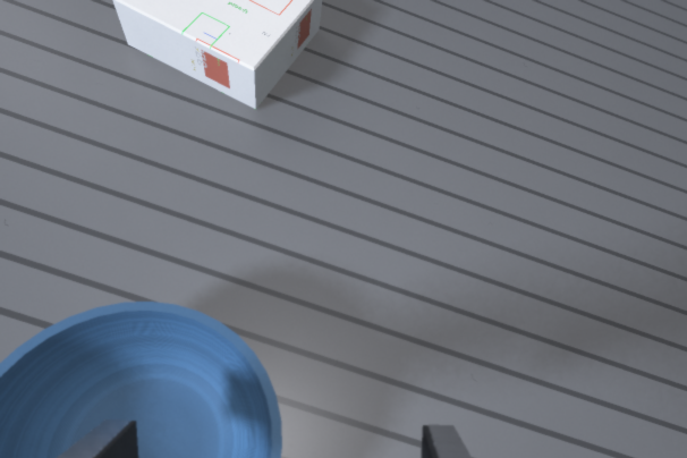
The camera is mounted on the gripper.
What direction, left or right, puts the gripper in line with the spot at [525, 328]? Answer: right
How far must the end effector travel sideways and vertically to aim directly at the box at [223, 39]? Answer: left by 3.6 cm, up by 13.7 cm
If the jaws kept going straight ahead, would they pass within 3 cm of the bowl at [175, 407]? Yes or no? Answer: no
